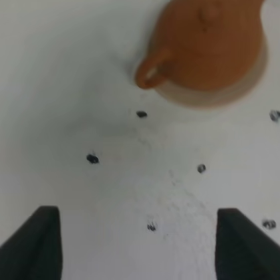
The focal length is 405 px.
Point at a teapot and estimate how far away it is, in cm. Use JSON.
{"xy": [210, 36], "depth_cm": 31.8}
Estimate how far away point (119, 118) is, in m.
0.377
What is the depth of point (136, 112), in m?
0.377
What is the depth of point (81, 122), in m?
0.383
